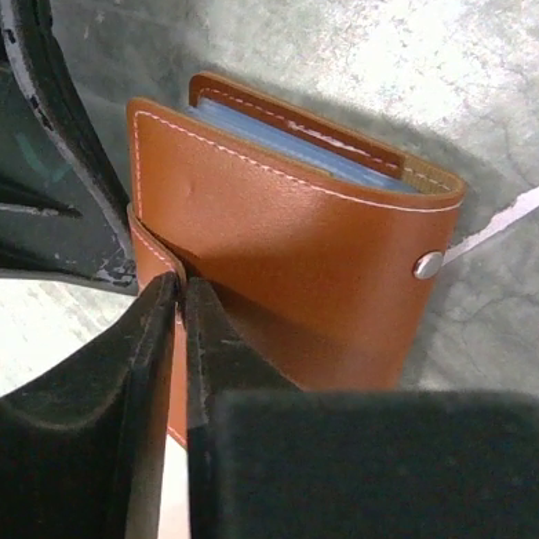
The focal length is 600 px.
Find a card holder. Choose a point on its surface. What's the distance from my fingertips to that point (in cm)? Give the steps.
Where the fingertips would meet: at (180, 289), depth ~ 14.9 cm
Card holder: at (312, 237), depth ~ 12.5 cm
Ahead = object depth - fingertip depth = 12.5 - 14.9 = -2.4 cm
Right of the fingertips ~ 2.8 cm
Down from the fingertips ~ -1.4 cm
Distance = sqrt(ahead**2 + right**2 + down**2) = sqrt((-2.4)**2 + 2.8**2 + (-1.4)**2) = 3.9 cm
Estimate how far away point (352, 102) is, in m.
0.127
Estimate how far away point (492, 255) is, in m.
0.118
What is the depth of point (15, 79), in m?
0.134
